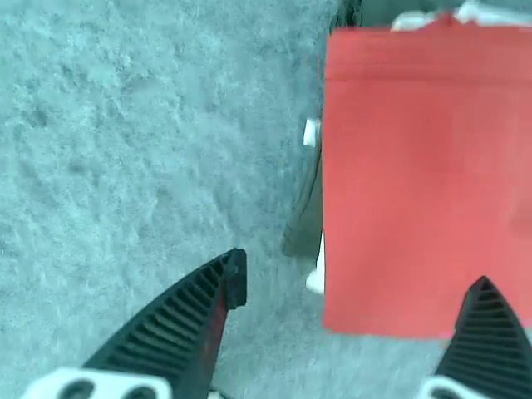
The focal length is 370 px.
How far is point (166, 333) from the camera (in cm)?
9.0
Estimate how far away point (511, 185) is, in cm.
17.8
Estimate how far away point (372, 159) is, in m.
0.175
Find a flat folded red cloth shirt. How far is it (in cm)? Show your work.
Position in the image: (407, 166)
Endpoints: (426, 23), (426, 337)
Apparent span = 337 - 23 = 314 px
Actual span: about 15.3 cm
Depth = focal length * actual span / apparent span = 370 * 15.3 / 314 = 18.0 cm
